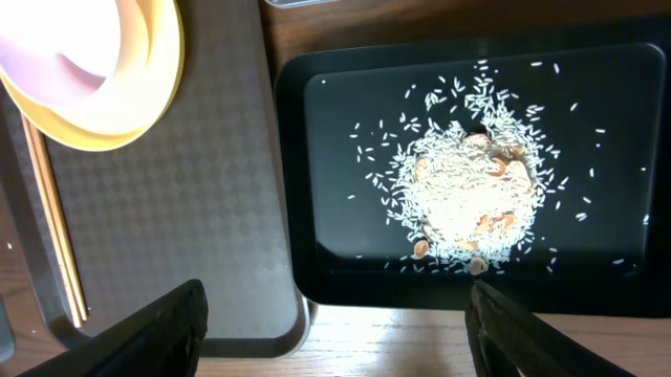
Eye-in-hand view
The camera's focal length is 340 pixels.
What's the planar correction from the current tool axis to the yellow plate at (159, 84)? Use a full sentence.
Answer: The in-plane displacement from the gripper axis to the yellow plate at (159, 84) amounts to 0.149 m to the left and 0.031 m up.
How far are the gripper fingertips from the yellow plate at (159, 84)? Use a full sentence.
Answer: The straight-line distance between the gripper tips and the yellow plate is 0.272 m.
